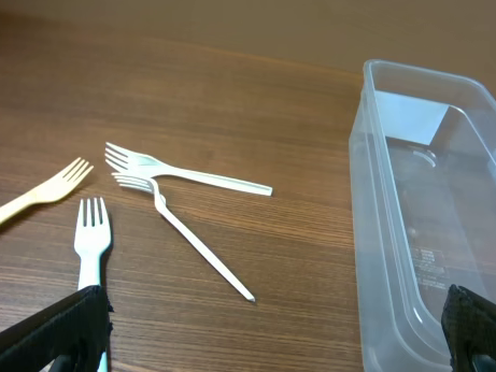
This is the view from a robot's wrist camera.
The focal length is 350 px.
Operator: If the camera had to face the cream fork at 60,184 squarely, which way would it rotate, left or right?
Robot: left
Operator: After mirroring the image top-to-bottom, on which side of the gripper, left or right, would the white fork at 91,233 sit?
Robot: left
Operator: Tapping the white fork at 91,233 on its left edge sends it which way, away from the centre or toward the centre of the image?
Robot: toward the centre
